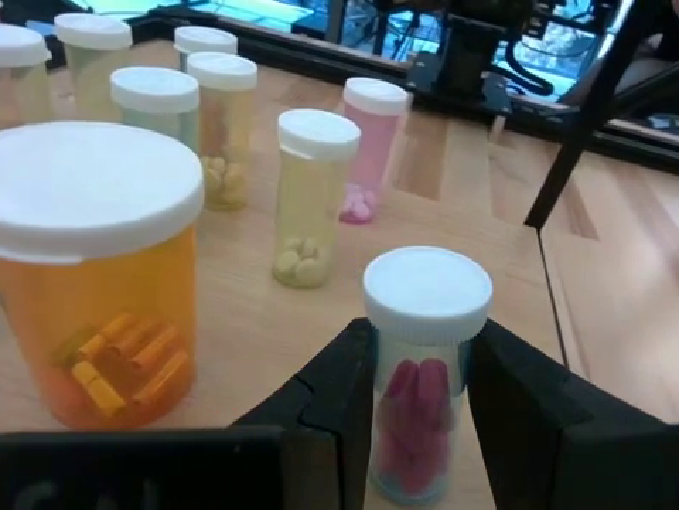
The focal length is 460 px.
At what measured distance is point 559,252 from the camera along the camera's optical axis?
315mm

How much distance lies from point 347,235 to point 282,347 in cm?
7.3

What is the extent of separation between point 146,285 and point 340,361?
46mm

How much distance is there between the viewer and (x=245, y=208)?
8.36 inches

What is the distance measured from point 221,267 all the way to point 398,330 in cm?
10.9

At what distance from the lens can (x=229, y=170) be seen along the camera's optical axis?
0.203 metres

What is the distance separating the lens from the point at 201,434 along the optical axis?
0.121ft

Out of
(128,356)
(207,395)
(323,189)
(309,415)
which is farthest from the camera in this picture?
(323,189)

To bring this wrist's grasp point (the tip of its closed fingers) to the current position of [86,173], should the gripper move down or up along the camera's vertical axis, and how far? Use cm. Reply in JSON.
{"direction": "up", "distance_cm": 3.6}

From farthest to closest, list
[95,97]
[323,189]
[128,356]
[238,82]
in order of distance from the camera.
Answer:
[95,97], [238,82], [323,189], [128,356]

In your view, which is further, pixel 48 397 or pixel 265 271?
pixel 265 271

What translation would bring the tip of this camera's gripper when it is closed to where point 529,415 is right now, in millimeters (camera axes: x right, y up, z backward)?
(9, -3, 43)

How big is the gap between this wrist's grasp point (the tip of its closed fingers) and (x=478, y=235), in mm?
135

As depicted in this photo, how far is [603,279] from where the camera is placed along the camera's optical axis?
29.5 cm

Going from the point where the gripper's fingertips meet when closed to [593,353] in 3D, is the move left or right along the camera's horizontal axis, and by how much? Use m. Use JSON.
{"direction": "right", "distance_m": 0.119}

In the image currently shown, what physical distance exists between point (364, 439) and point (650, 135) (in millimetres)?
630

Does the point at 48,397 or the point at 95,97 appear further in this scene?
the point at 95,97

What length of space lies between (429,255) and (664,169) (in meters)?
0.548

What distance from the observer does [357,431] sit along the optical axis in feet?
0.243

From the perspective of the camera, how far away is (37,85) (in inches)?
6.86

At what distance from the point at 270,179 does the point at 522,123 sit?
15.30 inches

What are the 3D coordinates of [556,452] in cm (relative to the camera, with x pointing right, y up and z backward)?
(2.8, -2.6, -5.8)

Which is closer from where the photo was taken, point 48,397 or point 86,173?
point 86,173

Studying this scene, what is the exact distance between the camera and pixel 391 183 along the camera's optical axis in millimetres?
355

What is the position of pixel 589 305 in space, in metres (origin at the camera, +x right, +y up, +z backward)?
(0.154, -0.031, -0.271)

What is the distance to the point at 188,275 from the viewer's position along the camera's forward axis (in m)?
0.113

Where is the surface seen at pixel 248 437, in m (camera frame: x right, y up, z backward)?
(-0.007, -0.014, -0.036)
